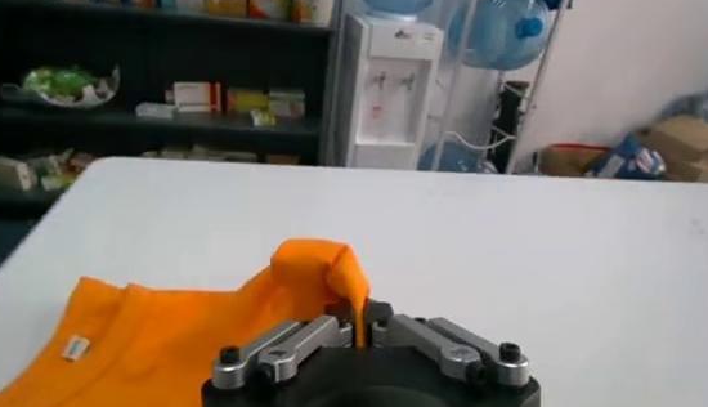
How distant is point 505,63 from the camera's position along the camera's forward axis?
1537 millimetres

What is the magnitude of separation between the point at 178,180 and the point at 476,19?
4.381 ft

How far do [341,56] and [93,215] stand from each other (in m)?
1.309

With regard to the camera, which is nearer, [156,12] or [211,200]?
[211,200]

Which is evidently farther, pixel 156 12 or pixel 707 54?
pixel 707 54

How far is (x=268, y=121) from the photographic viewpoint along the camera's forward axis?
1.613 metres

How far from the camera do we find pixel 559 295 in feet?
1.458

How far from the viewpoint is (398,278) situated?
0.431 m

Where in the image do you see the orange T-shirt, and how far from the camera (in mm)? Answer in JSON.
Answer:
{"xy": [151, 352], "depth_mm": 304}

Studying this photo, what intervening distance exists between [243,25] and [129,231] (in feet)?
3.899

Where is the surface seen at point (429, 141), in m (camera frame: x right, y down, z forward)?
(0.340, -0.282, 1.960)

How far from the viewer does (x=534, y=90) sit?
1663mm

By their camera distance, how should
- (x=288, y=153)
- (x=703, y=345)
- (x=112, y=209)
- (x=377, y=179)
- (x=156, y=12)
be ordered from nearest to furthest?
(x=703, y=345), (x=112, y=209), (x=377, y=179), (x=156, y=12), (x=288, y=153)

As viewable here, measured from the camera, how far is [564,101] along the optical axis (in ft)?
6.876

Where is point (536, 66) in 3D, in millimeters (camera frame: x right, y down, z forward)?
(819, -616, 1959)

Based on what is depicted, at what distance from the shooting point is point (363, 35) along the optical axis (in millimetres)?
1397

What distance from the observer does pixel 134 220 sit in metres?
0.455

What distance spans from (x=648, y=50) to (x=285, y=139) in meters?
1.732
